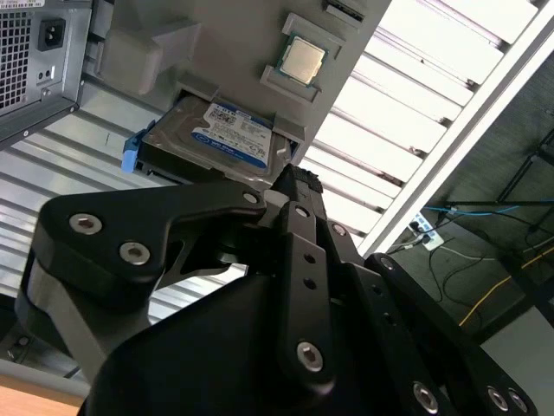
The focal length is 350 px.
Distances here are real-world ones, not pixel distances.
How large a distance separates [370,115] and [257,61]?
126 millimetres

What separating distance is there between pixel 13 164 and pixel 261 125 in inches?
11.98

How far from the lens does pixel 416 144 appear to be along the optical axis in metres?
0.366

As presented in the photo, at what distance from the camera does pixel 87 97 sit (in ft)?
1.156

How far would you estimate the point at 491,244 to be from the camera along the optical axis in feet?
4.542

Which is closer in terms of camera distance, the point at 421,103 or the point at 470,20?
the point at 470,20

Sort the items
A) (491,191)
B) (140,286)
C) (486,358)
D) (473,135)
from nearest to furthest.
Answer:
(140,286) < (486,358) < (473,135) < (491,191)

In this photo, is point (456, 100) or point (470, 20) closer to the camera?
point (470, 20)

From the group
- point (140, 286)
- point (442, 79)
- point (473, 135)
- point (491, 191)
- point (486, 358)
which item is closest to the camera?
point (140, 286)

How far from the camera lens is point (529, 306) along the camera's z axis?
1.582 metres

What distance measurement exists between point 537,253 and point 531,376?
553 mm

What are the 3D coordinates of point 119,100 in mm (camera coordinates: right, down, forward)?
(-162, -110, 353)

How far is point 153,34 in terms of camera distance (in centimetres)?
21.5

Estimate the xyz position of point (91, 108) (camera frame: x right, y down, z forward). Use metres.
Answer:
(-0.194, -0.103, 0.359)

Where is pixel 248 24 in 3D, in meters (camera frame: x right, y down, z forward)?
(-0.024, -0.162, 0.305)

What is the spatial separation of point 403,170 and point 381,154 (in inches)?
1.31

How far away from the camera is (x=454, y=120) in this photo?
13.91 inches

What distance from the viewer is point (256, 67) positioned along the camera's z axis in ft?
1.059

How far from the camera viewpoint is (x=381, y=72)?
33.0 centimetres

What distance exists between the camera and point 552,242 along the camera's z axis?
4.528ft

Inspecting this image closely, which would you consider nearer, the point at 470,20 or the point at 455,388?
the point at 455,388

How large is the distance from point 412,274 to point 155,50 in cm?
156.8
